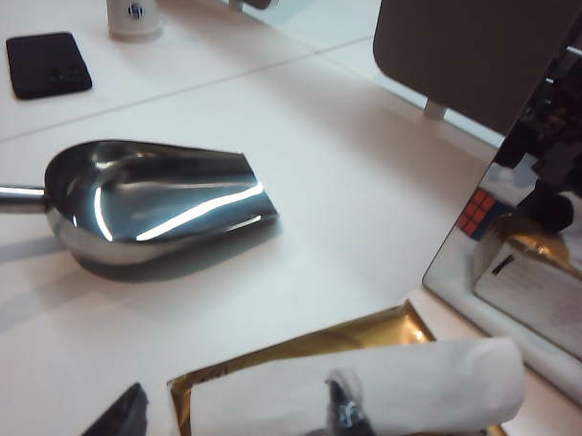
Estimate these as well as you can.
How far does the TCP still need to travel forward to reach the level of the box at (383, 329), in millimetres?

~99 mm

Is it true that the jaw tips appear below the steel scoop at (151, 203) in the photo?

yep

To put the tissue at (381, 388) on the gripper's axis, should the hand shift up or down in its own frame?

down

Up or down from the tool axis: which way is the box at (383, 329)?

down

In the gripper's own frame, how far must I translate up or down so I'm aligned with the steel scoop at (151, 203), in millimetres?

82 mm down

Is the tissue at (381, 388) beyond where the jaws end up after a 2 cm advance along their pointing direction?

yep

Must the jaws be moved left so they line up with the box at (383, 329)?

nope

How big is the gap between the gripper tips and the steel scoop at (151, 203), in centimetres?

~26.0 cm

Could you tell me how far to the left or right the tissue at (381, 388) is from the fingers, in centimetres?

4.3 cm right

